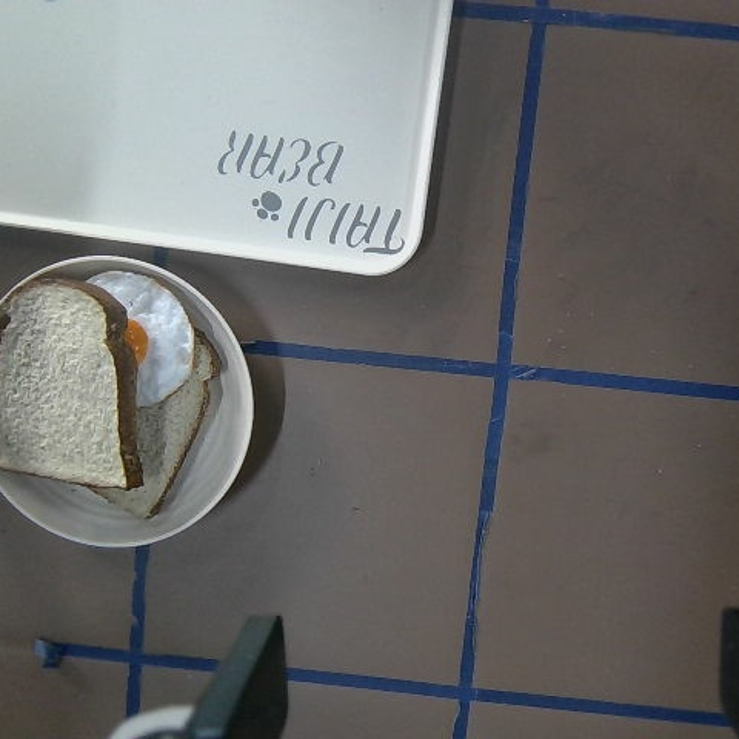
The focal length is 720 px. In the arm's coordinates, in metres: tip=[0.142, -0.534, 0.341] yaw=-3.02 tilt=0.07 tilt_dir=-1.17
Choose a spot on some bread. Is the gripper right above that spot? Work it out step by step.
Bread: at (63, 368)
Going straight down, the gripper lands at: (476, 435)
Offset right in the picture: about -0.268 m
Offset up in the picture: about 0.054 m
Picture right, in the arm's axes = (cos(yaw), sin(yaw)) = (cos(-3.02), sin(-3.02)) = (-0.993, -0.121)
Picture up, in the arm's axes = (-sin(yaw), cos(yaw)) = (0.121, -0.993)
Move = offset right * picture right + offset up * picture up = -0.268 * (-0.993, -0.121) + 0.054 * (0.121, -0.993) = (0.273, -0.021) m
Target = tip + move = (0.142, -0.534) + (0.273, -0.021) = (0.415, -0.555) m
Length of the move = sqrt(0.273^2 + (-0.021)^2) = 0.274 m
Lined up (within 0.02 m)? 0.274 >= 0.02, so no
